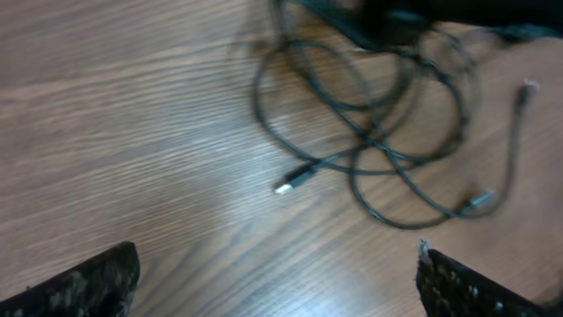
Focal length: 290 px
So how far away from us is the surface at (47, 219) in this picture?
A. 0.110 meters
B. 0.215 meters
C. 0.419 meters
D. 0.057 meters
B

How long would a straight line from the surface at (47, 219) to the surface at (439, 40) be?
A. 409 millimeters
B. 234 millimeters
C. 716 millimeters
A

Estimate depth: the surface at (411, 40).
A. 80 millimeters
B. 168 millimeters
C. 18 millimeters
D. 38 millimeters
B

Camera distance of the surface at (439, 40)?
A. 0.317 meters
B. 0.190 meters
A

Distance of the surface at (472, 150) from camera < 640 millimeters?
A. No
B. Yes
B

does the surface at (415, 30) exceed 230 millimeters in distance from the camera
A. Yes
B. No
B

